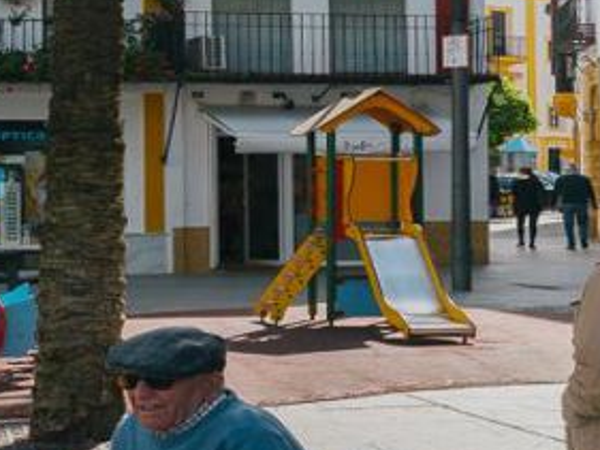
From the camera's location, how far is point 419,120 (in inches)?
662

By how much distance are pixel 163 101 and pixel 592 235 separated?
1257 centimetres

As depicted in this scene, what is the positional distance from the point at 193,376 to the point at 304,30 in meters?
24.7

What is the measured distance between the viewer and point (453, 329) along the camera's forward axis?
1488cm

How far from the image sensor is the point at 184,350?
4.01m

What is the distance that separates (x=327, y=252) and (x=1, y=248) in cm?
441

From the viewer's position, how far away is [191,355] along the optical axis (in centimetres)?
401

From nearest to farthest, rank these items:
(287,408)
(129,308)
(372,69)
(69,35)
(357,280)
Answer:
(69,35) < (287,408) < (357,280) < (129,308) < (372,69)

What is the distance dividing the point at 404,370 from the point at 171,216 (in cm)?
1532

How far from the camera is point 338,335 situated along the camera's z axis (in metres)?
15.4

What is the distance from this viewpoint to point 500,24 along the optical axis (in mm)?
67359

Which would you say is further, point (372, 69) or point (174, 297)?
point (372, 69)

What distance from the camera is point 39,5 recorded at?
87.7 feet

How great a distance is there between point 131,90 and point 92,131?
18.5 meters

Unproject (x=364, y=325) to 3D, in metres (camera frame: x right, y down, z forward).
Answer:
(0.62, 0.98, 16.34)

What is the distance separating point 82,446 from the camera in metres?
9.09

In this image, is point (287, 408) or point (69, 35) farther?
point (287, 408)

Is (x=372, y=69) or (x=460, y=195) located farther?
(x=372, y=69)

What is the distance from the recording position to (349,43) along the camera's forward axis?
28.8 m

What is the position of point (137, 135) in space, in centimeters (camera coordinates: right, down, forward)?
(-275, -152, 2770)

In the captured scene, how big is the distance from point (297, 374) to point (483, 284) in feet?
34.8

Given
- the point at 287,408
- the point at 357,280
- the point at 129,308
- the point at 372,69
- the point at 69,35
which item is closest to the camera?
the point at 69,35

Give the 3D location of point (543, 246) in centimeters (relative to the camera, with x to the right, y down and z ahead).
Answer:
(499, 42, 3471)
